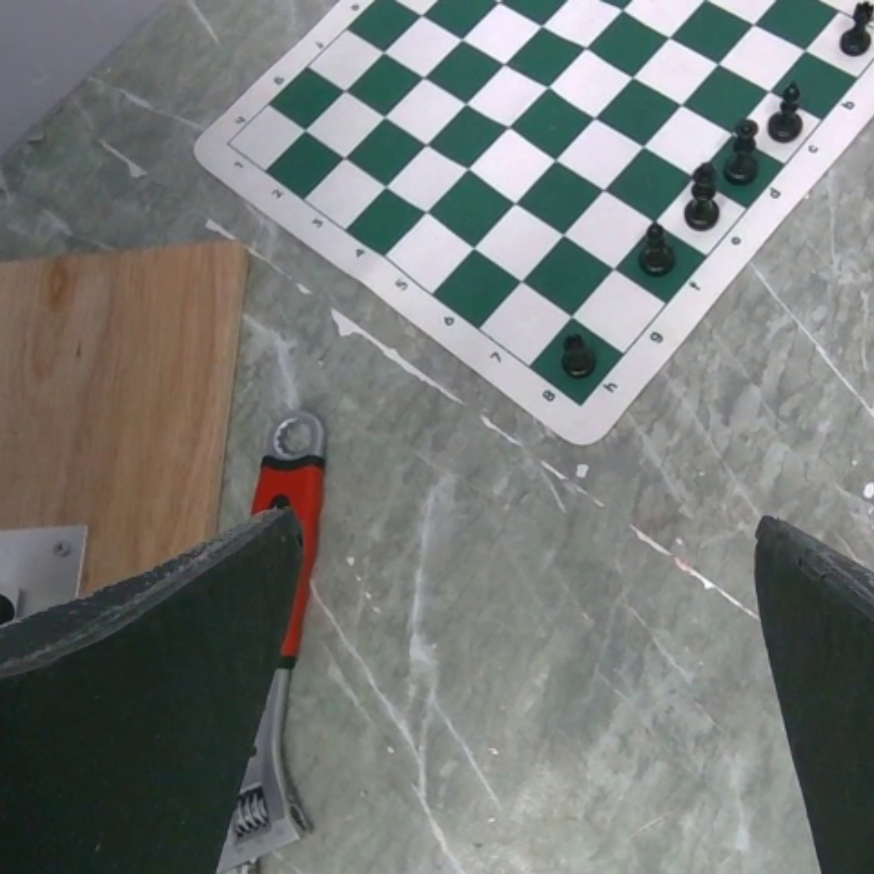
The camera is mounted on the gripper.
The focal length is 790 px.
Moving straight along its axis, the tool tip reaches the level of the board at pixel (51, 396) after 8.6 inches.
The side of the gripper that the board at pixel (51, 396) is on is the left.
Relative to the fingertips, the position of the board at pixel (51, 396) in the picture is higher.
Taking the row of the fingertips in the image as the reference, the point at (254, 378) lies above it.
